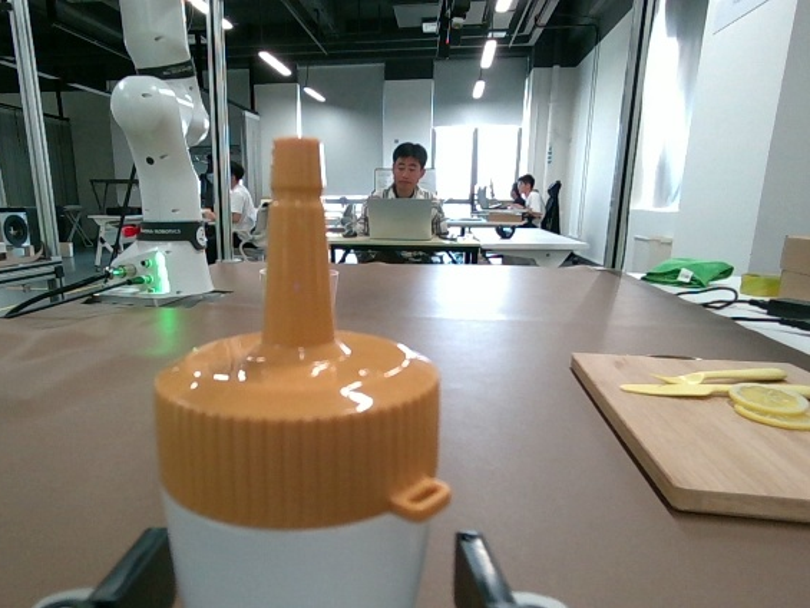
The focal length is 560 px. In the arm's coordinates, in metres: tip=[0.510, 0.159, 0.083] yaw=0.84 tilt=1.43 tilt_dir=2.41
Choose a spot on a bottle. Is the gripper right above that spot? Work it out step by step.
Bottle: at (304, 494)
Going straight down, the gripper lands: below the picture
Offset right in the picture: about 0.003 m
Offset up in the picture: about -0.070 m (as if seen from straight overhead; perspective puts the point's pixel above the landing spot)
Picture right, in the arm's axes = (cos(yaw), sin(yaw)) = (cos(0.84), sin(0.84)) = (0.667, 0.745)
Picture up, in the arm's axes = (-sin(yaw), cos(yaw)) = (-0.745, 0.667)
Move = offset right * picture right + offset up * picture up = 0.003 * (0.667, 0.745) + (-0.070) * (-0.745, 0.667) = (0.054, -0.044) m
Goal = tip + move = (0.510, 0.159) + (0.054, -0.044) = (0.564, 0.115) m
Distance to move = sqrt(0.054^2 + (-0.044)^2) = 0.070 m
Lined up (within 0.02 m)? 0.070 >= 0.02, so no
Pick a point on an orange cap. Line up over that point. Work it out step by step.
Orange cap: at (291, 426)
Going straight down, the gripper lands: below the picture
Offset right in the picture: about 0.002 m
Offset up in the picture: about -0.070 m (as if seen from straight overhead; perspective puts the point's pixel above the landing spot)
Picture right, in the arm's axes = (cos(yaw), sin(yaw)) = (cos(0.84), sin(0.84)) = (0.667, 0.745)
Picture up, in the arm's axes = (-sin(yaw), cos(yaw)) = (-0.745, 0.667)
Move = offset right * picture right + offset up * picture up = 0.002 * (0.667, 0.745) + (-0.070) * (-0.745, 0.667) = (0.053, -0.045) m
Goal = tip + move = (0.510, 0.159) + (0.053, -0.045) = (0.563, 0.114) m
Distance to move = sqrt(0.053^2 + (-0.045)^2) = 0.070 m
Lined up already (within 0.02 m)? 0.070 >= 0.02, so no
